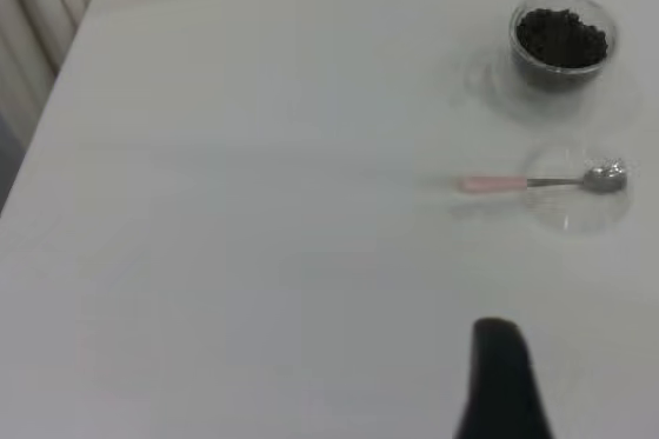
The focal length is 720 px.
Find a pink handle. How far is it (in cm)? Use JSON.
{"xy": [477, 184], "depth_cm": 58.1}
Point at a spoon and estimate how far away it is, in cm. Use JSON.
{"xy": [607, 178], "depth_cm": 58.3}
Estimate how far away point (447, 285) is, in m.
0.54
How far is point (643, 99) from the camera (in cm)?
62.9
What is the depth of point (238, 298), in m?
0.53
